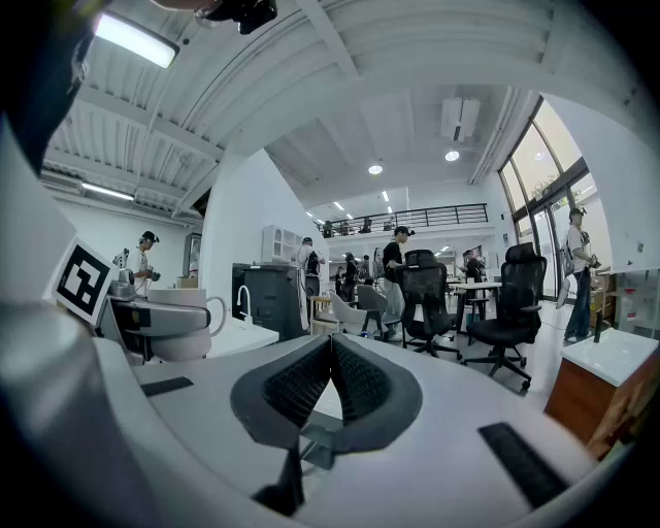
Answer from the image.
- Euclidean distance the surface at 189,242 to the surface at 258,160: 2.25m
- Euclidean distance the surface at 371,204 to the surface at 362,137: 3.25m
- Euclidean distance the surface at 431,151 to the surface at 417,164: 0.82m
